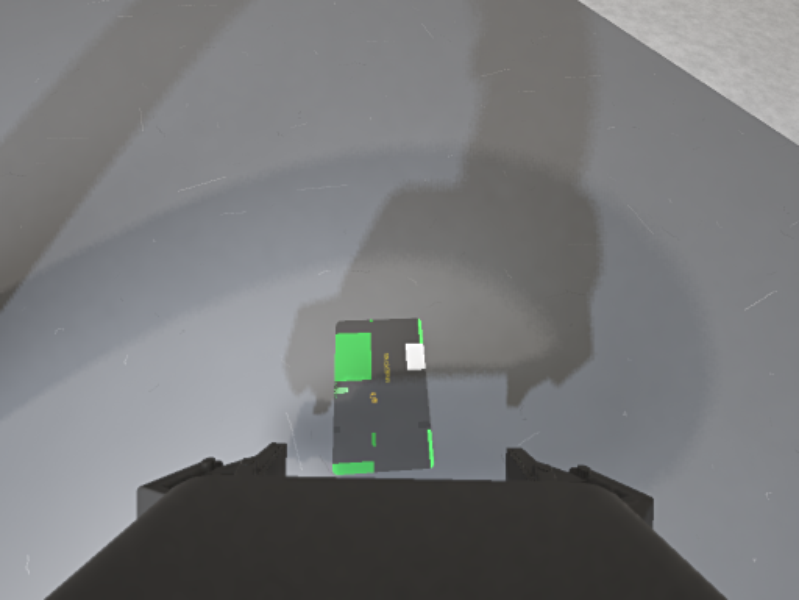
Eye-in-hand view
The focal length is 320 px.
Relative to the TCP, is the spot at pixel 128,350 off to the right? No
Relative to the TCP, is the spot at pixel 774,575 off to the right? Yes
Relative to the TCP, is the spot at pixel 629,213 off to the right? Yes
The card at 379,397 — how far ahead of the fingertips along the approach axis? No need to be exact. 0.04 metres
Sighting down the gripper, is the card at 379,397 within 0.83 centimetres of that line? No
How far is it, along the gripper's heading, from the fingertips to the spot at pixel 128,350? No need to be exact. 0.05 metres
